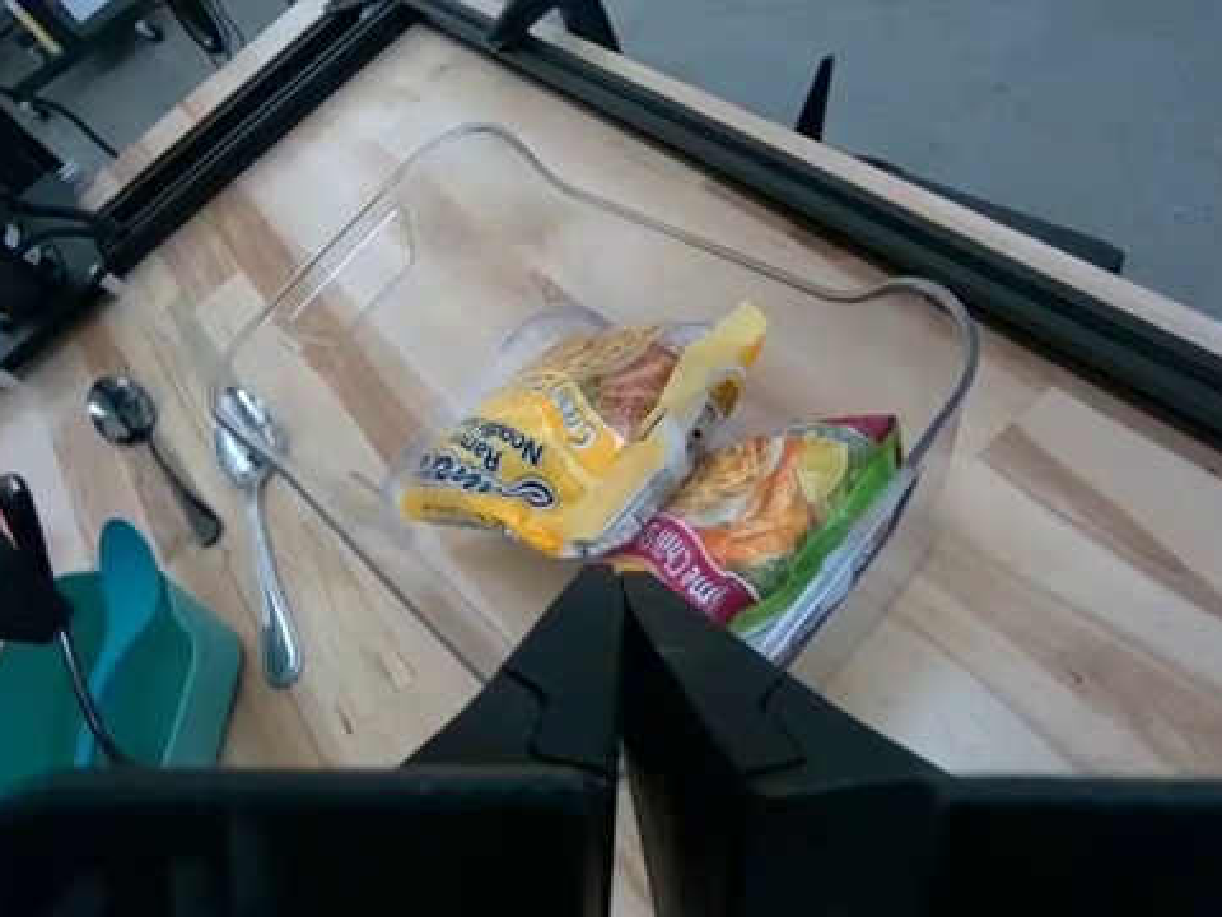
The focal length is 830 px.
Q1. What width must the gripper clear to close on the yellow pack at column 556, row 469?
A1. 114 millimeters

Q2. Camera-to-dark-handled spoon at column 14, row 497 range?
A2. 352 millimeters

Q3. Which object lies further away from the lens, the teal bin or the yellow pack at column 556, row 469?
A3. the teal bin

